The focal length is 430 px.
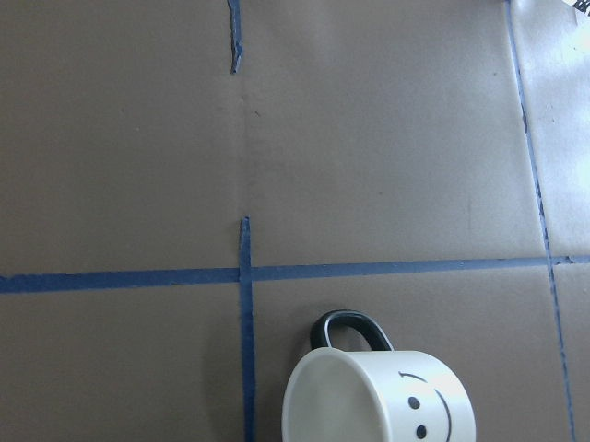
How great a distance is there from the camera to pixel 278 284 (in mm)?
303

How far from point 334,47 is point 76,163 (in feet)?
0.774

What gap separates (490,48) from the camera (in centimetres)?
51.8

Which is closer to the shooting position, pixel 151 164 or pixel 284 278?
pixel 151 164

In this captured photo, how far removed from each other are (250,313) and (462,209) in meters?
0.258

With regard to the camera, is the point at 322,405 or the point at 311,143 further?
the point at 311,143

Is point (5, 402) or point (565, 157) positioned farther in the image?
point (565, 157)

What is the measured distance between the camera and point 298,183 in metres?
0.327

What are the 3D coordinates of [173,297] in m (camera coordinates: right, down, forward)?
(-0.074, 0.045, 0.262)

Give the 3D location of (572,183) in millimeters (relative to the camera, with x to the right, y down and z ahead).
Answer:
(374, -54, 577)

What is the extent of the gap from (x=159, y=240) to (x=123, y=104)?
87 mm

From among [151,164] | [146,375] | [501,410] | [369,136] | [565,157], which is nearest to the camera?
[146,375]

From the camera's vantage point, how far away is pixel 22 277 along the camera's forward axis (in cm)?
22.1

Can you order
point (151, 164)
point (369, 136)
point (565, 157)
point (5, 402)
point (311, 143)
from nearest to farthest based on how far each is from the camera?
point (5, 402) → point (151, 164) → point (311, 143) → point (369, 136) → point (565, 157)

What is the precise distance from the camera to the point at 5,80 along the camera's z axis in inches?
9.12

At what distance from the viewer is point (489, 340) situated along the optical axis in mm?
422

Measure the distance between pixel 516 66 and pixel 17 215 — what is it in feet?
1.868

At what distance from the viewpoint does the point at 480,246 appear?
440mm

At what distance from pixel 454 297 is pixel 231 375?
233 millimetres

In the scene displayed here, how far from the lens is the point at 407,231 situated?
0.384 m

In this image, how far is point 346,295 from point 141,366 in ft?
0.517

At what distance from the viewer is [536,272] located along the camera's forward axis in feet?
1.603

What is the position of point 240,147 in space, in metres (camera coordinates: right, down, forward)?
(-0.039, -0.054, 0.305)
